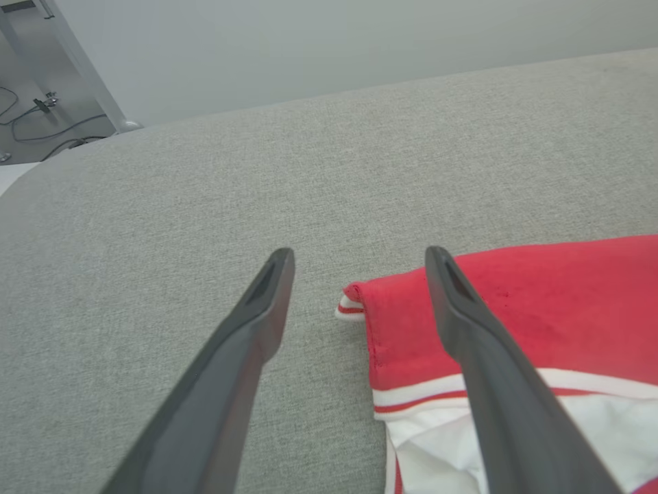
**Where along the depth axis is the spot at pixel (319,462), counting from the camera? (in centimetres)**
17

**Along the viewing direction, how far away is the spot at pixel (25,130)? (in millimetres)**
1186

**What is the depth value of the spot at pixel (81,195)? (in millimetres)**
314

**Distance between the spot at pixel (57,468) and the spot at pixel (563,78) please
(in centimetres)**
54

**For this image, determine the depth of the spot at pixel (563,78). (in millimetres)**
347

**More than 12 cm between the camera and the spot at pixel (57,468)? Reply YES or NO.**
YES.

